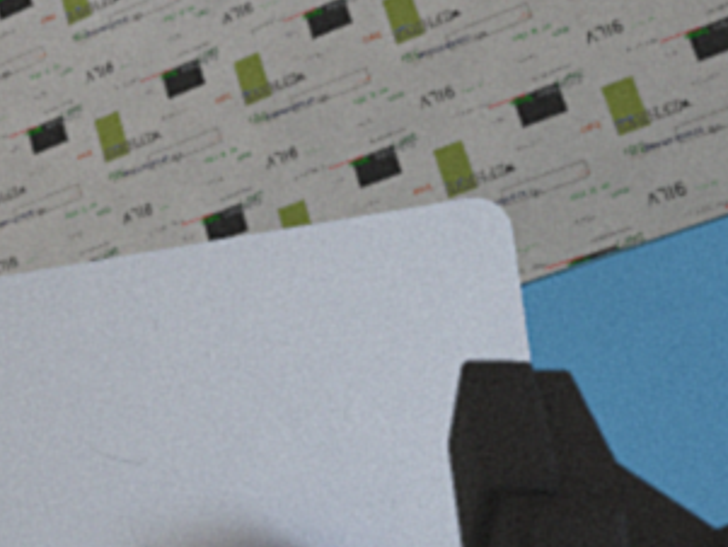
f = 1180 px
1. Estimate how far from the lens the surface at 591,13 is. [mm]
1086 mm
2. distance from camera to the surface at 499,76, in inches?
43.2 in
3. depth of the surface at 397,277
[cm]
45.7 cm
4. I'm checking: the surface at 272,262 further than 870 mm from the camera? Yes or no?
no
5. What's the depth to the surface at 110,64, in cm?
119.5 cm
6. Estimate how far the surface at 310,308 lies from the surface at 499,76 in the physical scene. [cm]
68.0 cm
